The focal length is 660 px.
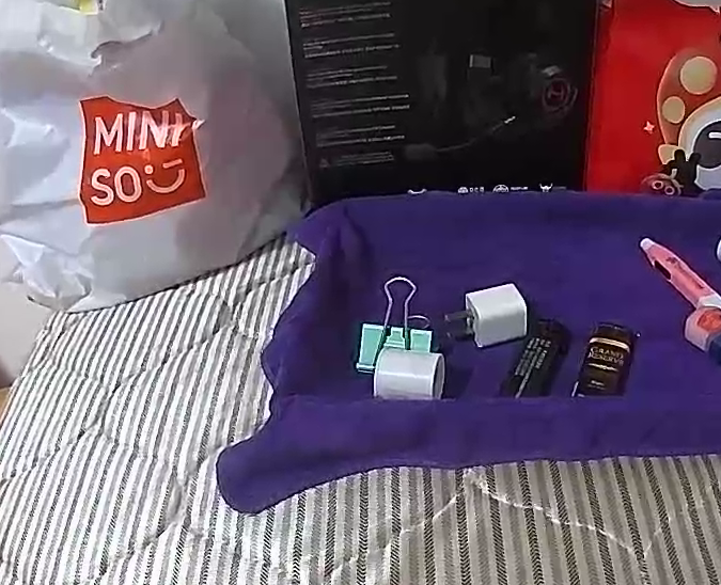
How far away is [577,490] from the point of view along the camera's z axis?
28.9cm

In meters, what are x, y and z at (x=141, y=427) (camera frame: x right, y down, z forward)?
(-0.136, 0.074, 0.381)

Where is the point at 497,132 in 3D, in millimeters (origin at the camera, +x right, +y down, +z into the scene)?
(94, -121, 471)

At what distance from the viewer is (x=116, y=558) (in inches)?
12.10

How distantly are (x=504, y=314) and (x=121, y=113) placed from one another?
0.908 ft

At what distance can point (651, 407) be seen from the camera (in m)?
0.276

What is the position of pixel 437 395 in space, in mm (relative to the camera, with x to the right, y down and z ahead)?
(40, 53, 334)

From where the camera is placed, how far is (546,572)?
258 millimetres

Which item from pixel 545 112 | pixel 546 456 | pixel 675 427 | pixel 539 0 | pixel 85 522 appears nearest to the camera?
pixel 675 427

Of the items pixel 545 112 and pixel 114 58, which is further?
pixel 545 112

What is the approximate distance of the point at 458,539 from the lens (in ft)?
0.920

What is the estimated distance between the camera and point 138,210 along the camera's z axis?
1.409 ft

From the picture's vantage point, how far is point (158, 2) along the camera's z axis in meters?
0.358

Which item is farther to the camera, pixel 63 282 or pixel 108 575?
pixel 63 282

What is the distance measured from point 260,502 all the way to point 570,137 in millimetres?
338

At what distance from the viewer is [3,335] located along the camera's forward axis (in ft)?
2.390

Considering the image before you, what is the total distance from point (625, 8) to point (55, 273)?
1.461 feet

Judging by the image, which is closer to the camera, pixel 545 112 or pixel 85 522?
pixel 85 522

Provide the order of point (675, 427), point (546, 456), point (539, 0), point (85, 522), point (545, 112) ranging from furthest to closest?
1. point (545, 112)
2. point (539, 0)
3. point (85, 522)
4. point (546, 456)
5. point (675, 427)

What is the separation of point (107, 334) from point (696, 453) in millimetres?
405

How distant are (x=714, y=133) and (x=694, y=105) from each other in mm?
27

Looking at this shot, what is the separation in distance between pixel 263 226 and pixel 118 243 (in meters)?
0.114

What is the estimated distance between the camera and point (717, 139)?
1.398ft
